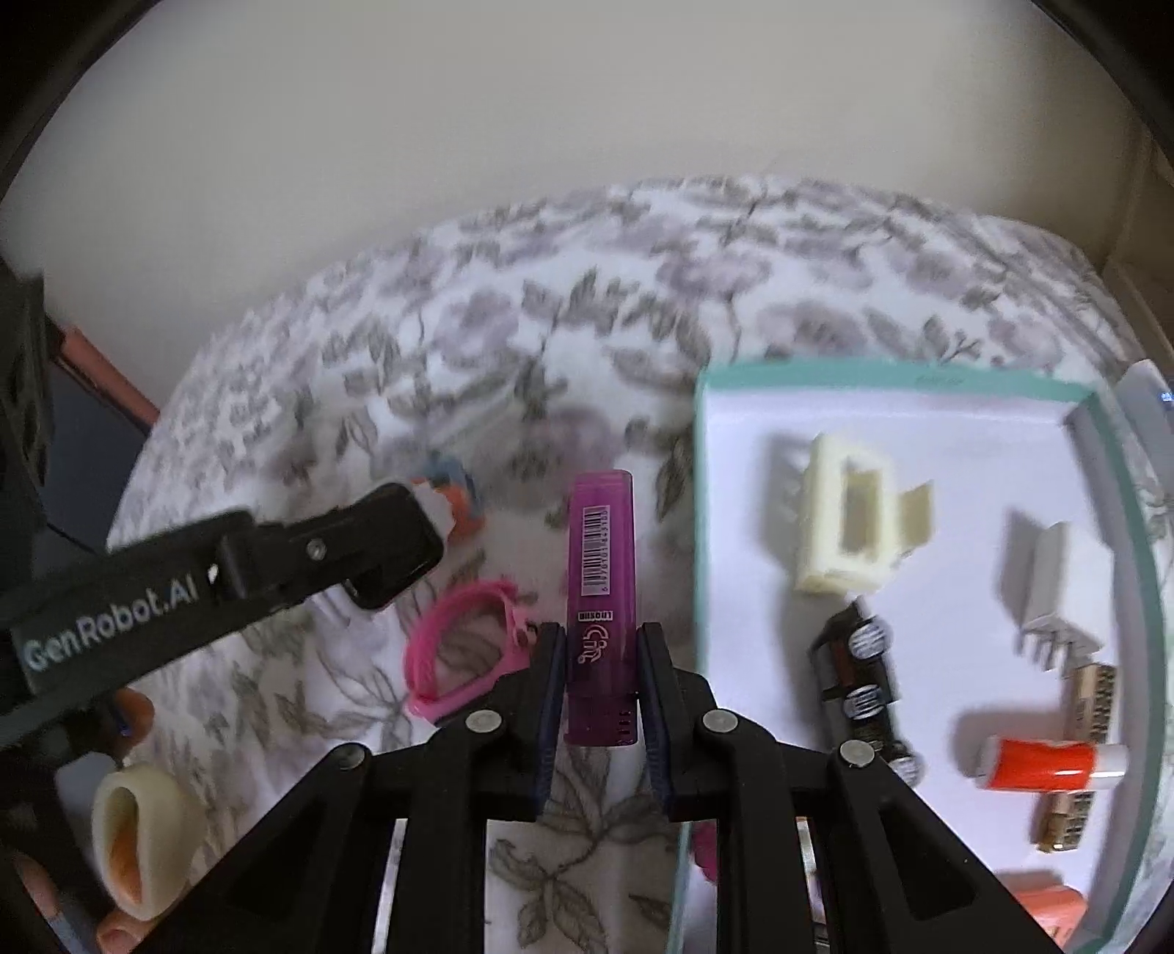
Tell me how wide the purple lighter is. Answer in centimetres.
Approximately 1.9 centimetres.
Which of the teal-rimmed tray and the black toy car is the camera farther from?
The teal-rimmed tray.
depth from camera for the cream hair clip
Answer in centimetres.
Approximately 13.7 centimetres.
